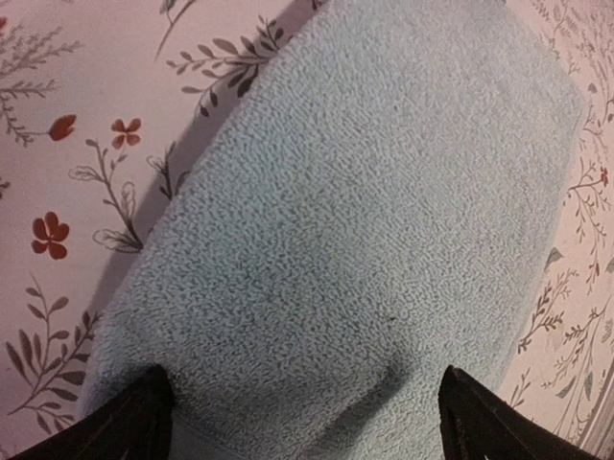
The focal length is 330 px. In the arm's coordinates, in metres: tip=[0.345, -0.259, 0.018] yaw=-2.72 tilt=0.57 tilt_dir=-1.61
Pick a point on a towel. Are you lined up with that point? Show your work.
Towel: at (350, 246)
Where the gripper would land: (297, 380)
Error right in the picture: about 0.018 m
Error up in the picture: about 0.046 m
Picture right, in the arm's axes = (cos(yaw), sin(yaw)) = (cos(-2.72), sin(-2.72)) = (-0.912, -0.409)
Picture up, in the arm's axes = (-sin(yaw), cos(yaw)) = (0.409, -0.912)
Move = error right * picture right + error up * picture up = 0.018 * (-0.912, -0.409) + 0.046 * (0.409, -0.912) = (0.002, -0.049) m
Target = tip + move = (0.345, -0.259) + (0.002, -0.049) = (0.347, -0.308) m
Distance to move = sqrt(0.002^2 + (-0.049)^2) = 0.049 m
Lined up (within 0.02 m)? 0.049 >= 0.02, so no
